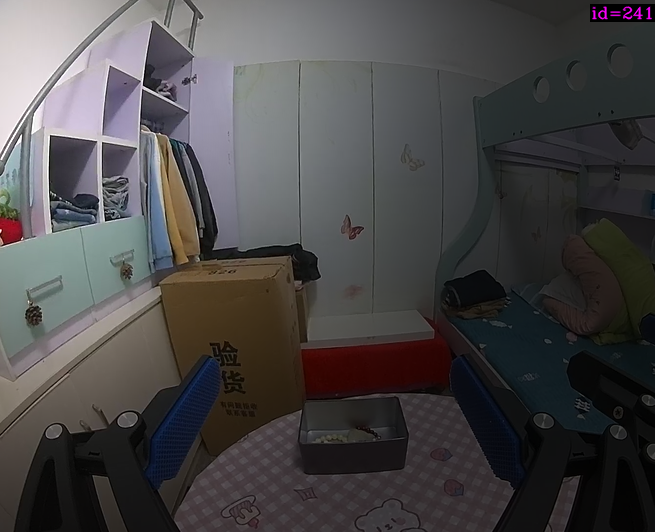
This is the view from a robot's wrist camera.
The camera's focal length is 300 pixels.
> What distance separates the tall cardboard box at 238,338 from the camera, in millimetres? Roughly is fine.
992 mm.
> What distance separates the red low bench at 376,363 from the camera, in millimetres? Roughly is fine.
1432 mm.
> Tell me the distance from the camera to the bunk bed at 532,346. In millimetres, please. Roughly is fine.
1103 mm.
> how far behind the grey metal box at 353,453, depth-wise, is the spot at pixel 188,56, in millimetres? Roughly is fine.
939 mm.
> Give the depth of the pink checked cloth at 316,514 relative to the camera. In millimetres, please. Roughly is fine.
282 mm.
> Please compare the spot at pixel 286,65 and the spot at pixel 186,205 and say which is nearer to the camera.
The spot at pixel 186,205.
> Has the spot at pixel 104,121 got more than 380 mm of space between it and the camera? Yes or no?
Yes.
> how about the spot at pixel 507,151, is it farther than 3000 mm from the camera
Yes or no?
No.
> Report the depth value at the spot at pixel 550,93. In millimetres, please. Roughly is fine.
821 mm.
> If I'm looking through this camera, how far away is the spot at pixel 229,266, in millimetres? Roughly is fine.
1134 mm.
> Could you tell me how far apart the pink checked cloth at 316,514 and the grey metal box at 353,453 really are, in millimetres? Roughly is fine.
99 mm.
